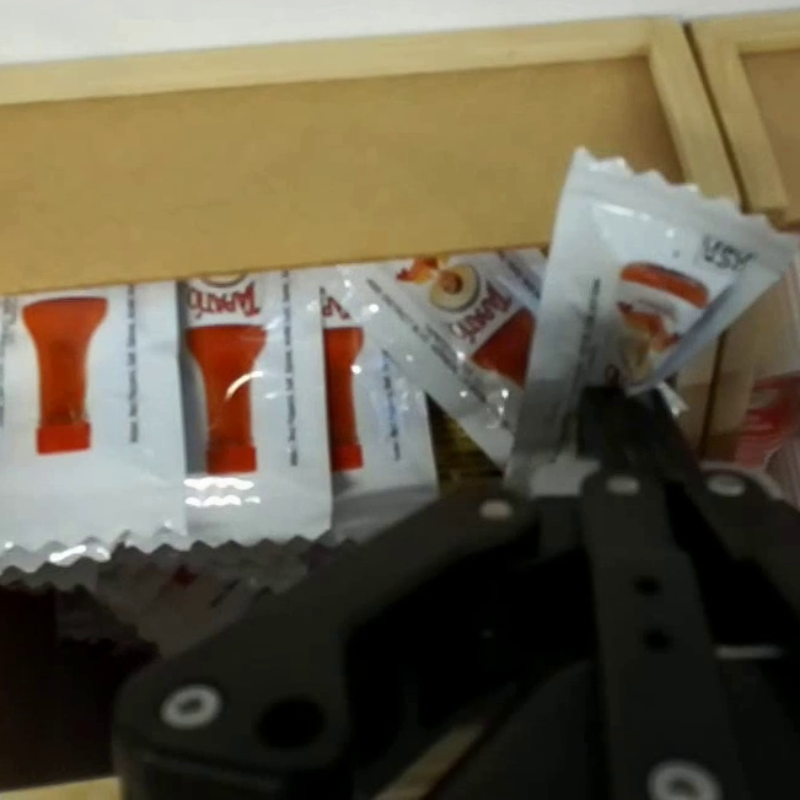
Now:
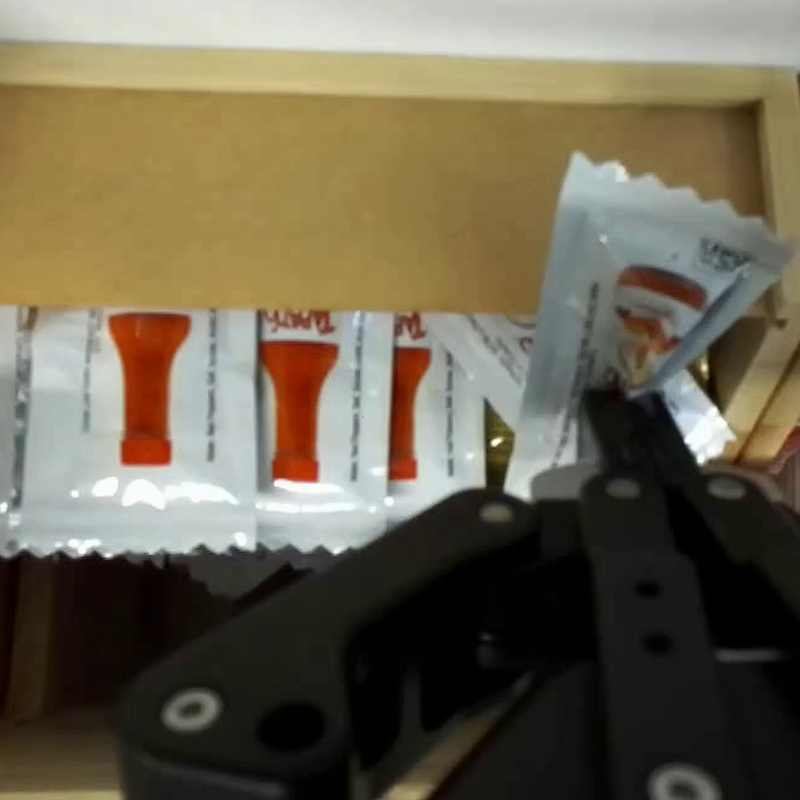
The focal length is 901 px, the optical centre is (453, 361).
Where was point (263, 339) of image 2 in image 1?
[187, 325]
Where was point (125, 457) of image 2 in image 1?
[42, 445]
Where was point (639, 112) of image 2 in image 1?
[536, 72]
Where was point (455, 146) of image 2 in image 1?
[362, 118]
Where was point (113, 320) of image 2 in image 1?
[27, 310]
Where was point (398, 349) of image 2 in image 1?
[328, 330]
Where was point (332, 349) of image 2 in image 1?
[259, 331]
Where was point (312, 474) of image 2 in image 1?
[250, 462]
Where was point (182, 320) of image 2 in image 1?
[99, 302]
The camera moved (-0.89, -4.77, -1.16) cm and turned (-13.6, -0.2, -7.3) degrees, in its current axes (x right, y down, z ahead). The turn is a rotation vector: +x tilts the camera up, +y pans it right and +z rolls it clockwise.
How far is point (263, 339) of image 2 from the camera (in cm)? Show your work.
Same point in image 1: (187, 325)
Lens distortion: small
With the camera's turn undone = (187, 325) rotated by (13.6, 0.2, 7.3) degrees = (200, 70)
Shift in y = 70 - 339 = -269 px
Pixels from centre = 70 - 361 = -291 px
Depth = (focal length * move down - pixels from centre * move ahead) / shift = (901 * (-4.77) - (-291) * (-1.16)) / (-269) = (-4297.77 - 337.56) / (-269) = -4635.33 / (-269) = 17.2 cm
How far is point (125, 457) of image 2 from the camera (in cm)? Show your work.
Same point in image 1: (42, 445)
Lens distortion: small
With the camera's turn undone = (42, 445) rotated by (13.6, 0.2, 7.3) degrees = (47, 177)
Shift in y = 177 - 457 = -280 px
Pixels from centre = 177 - 361 = -184 px
Depth = (focal length * move down - pixels from centre * move ahead) / shift = (901 * (-4.77) - (-184) * (-1.16)) / (-280) = (-4297.77 - 213.44) / (-280) = -4511.21 / (-280) = 16.1 cm
